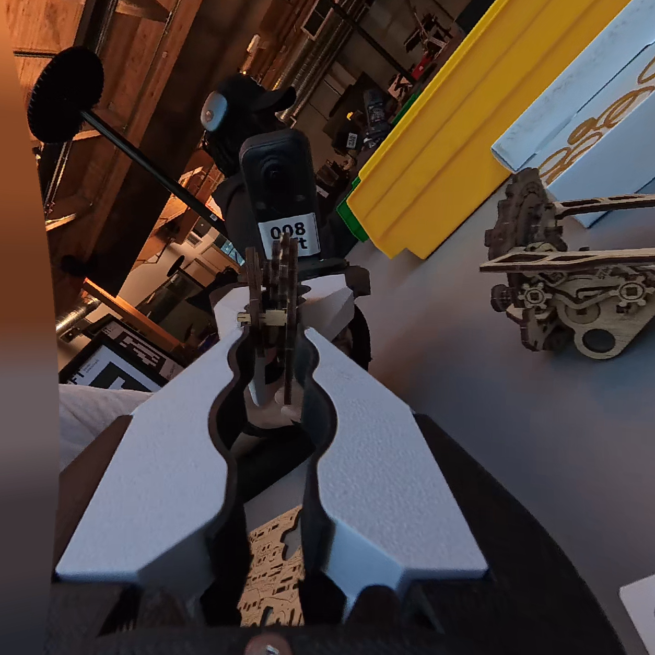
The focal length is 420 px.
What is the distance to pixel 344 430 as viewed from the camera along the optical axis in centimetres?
9.0

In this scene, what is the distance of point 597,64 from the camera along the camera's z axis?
0.37 metres

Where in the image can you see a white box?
[643, 94]

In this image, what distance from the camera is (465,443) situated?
8.14 inches

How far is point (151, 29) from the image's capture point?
448.3 centimetres

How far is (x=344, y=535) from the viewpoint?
0.07 m

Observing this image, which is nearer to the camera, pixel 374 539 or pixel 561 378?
pixel 374 539

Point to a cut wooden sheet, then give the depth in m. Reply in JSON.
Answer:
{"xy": [274, 566], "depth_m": 0.264}

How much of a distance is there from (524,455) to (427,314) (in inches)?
7.51

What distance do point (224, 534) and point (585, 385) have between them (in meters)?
0.16

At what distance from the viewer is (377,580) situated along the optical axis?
0.06 metres

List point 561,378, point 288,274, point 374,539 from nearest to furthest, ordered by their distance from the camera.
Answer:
1. point 374,539
2. point 288,274
3. point 561,378

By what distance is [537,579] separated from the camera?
63 millimetres

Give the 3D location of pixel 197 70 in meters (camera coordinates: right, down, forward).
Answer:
(-1.497, -2.858, 4.894)

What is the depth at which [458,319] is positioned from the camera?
305 millimetres

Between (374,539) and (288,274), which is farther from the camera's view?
(288,274)

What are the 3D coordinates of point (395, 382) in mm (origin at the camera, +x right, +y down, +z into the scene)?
(48, 42, 316)

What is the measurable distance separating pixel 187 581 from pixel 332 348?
0.234 feet

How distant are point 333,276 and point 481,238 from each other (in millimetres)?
182
